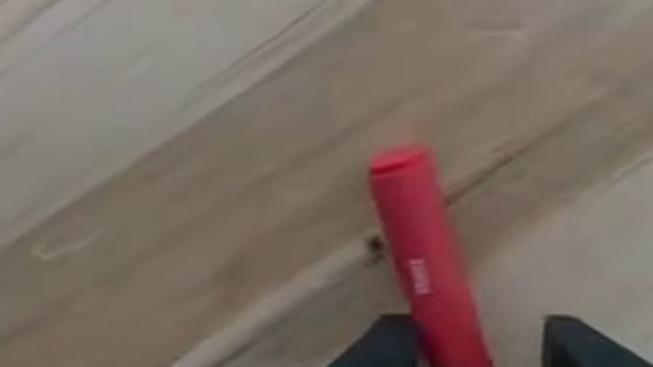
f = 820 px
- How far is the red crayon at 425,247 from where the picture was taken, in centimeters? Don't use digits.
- nine centimetres
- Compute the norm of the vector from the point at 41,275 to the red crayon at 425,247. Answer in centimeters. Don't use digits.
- five centimetres
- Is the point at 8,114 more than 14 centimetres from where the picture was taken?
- nope
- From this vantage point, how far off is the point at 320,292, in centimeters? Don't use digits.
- ten centimetres
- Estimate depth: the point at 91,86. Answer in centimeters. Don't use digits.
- ten centimetres
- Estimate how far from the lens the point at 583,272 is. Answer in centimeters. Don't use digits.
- ten centimetres
